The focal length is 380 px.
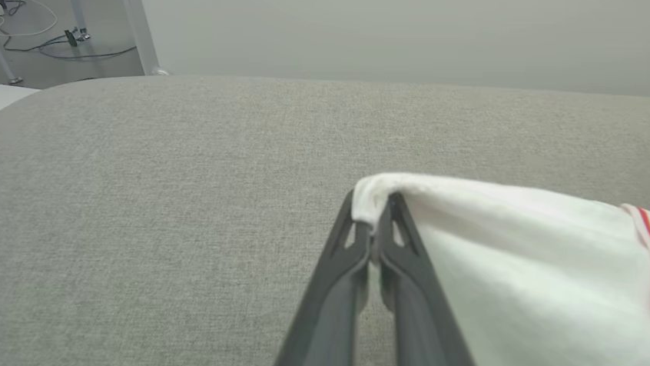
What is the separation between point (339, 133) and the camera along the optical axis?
0.977 feet

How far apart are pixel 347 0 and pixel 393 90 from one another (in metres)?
0.246

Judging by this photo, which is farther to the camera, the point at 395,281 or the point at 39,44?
the point at 39,44

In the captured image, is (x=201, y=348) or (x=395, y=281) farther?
(x=201, y=348)

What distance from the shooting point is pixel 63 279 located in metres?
0.204

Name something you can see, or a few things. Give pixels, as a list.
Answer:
- white sleeve (528, 272)

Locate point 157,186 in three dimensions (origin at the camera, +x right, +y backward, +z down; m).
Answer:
(-0.108, -0.253, 0.002)

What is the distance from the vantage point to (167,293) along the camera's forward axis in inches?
7.68

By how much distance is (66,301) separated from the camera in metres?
0.194

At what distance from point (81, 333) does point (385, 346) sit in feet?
0.462

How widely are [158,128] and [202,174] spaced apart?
0.255 feet

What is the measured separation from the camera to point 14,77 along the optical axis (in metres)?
1.180

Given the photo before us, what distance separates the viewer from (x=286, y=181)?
25.3 cm

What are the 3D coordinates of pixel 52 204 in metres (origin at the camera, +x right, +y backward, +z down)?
(-0.170, -0.247, 0.013)

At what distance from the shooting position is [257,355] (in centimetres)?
17.1

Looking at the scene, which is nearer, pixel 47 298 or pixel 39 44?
pixel 47 298

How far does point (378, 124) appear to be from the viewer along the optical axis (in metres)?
0.310

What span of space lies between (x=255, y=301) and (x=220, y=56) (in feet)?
1.765
